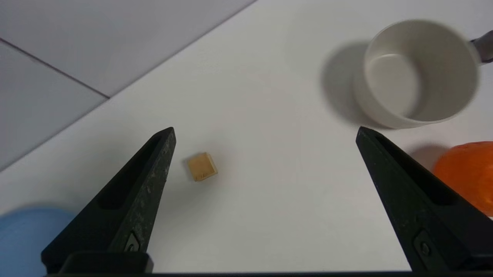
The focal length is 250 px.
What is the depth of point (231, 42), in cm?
33.7
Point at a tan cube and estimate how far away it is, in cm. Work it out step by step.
Location: (201, 166)
Endpoints: (190, 172), (213, 161)
Size in pixels = sqrt((213 - 190)^2 + (172 - 161)^2) = 25 px
True size ≈ 2.8 cm
Distance = focal length * true size / size in pixels = 250 * 2.8 / 25 = 28.0 cm
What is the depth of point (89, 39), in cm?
24.1
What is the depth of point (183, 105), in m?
0.325
